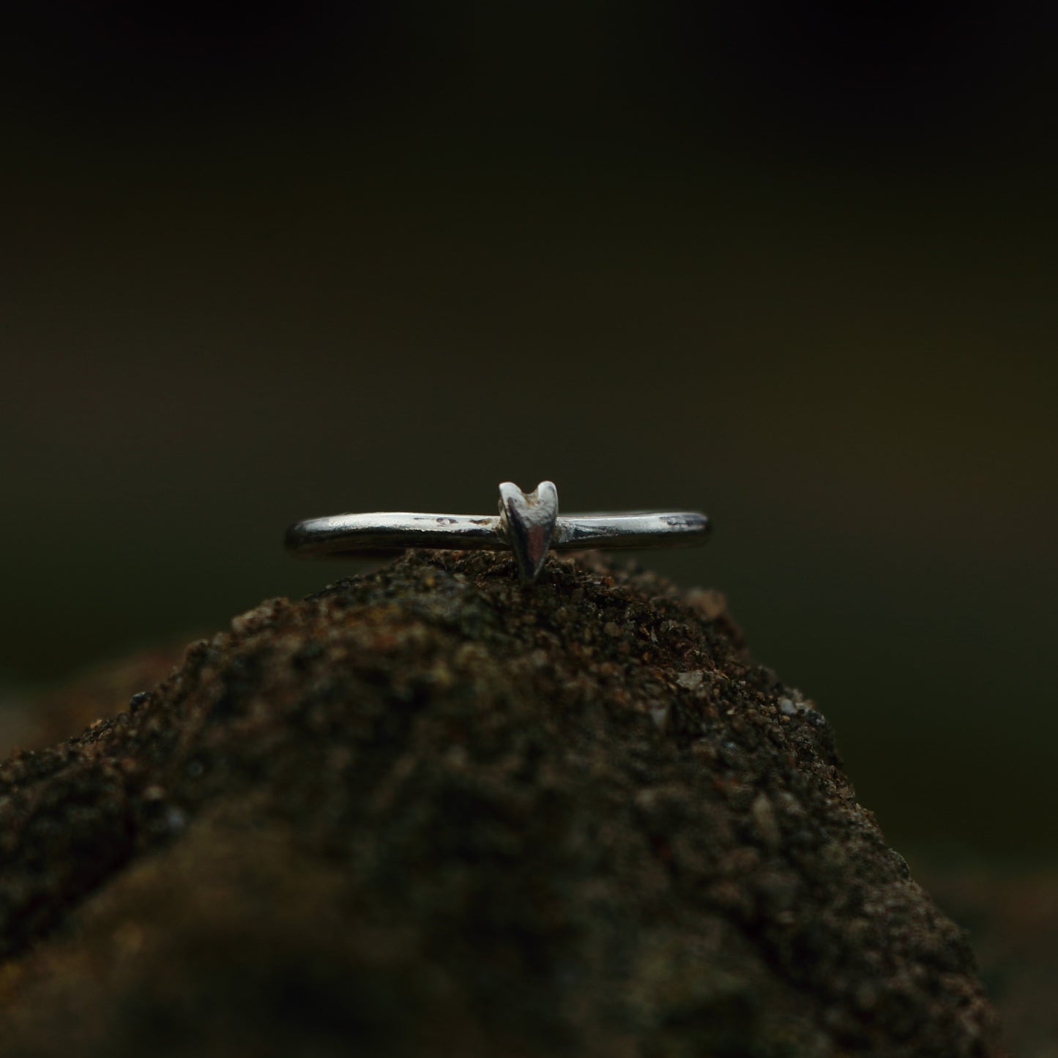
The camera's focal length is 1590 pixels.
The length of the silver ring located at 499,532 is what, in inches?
Approx. 0.8 inches.
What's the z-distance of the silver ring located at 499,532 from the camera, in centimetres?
Approx. 7.4 centimetres.
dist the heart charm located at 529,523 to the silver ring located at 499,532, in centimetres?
Approx. 0.2 centimetres.
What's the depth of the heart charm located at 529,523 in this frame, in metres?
Approx. 0.073 metres.
